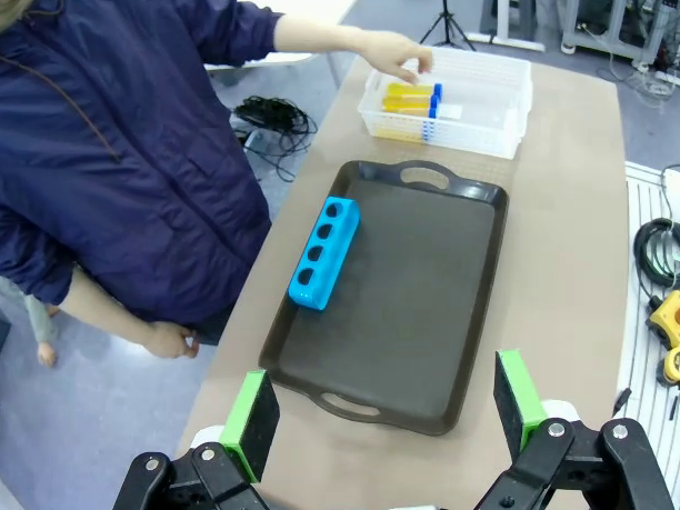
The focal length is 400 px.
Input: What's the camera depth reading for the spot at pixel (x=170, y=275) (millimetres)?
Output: 634 mm
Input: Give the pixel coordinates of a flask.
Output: no flask in view
